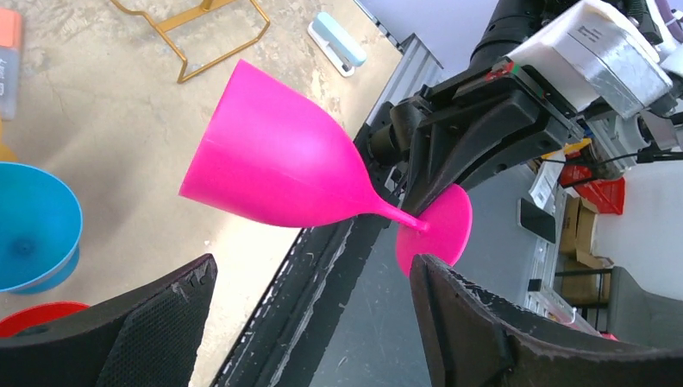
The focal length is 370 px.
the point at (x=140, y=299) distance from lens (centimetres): 9.5
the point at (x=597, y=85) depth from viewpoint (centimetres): 17.3
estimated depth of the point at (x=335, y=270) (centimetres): 53.6
